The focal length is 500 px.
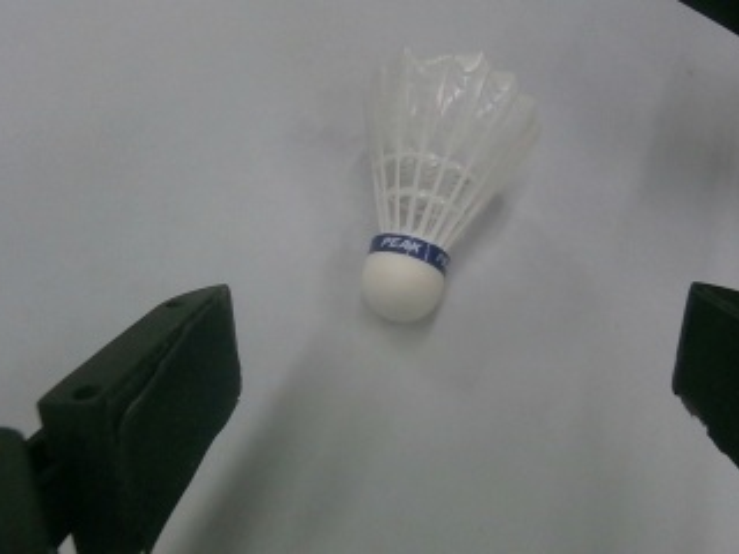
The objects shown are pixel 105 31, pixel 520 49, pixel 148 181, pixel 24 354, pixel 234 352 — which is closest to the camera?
pixel 234 352

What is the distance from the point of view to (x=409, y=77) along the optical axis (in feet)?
0.507

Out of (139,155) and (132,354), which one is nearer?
(132,354)

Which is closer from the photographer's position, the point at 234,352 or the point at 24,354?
the point at 234,352

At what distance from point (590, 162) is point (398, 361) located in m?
0.142

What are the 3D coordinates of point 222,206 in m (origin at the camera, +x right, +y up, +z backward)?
(-0.049, 0.024, -0.171)

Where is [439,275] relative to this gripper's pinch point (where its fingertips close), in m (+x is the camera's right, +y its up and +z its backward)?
(0.002, 0.007, -0.037)

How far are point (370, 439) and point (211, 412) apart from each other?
6.8 cm

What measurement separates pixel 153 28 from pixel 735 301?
0.222 m

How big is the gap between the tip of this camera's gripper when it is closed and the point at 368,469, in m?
0.057

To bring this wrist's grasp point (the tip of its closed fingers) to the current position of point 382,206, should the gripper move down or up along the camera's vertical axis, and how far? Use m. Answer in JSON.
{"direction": "up", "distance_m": 0.029}

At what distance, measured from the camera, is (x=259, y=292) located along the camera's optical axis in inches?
6.24

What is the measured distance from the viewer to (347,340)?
157 millimetres

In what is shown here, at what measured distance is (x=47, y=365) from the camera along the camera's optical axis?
0.443 feet

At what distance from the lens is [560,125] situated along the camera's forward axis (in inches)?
9.28

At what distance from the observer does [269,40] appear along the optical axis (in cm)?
21.9

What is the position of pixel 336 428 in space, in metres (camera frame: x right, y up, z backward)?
(-0.009, -0.043, -0.142)

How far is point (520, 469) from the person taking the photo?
0.483ft

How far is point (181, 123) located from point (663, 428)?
20.2 cm

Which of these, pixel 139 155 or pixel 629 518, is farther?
pixel 139 155

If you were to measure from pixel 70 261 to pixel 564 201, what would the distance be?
18.3 cm

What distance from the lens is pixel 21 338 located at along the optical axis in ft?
0.450

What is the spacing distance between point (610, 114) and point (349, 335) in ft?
0.626

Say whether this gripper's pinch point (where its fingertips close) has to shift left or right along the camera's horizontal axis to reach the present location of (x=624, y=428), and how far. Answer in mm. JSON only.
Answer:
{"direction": "right", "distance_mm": 67}

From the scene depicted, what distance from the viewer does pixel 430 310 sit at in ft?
0.505

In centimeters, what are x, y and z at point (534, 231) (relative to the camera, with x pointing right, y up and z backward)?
(6.7, 1.8, -19.7)

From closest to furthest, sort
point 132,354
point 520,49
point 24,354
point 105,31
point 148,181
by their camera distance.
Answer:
point 132,354 < point 24,354 < point 148,181 < point 105,31 < point 520,49
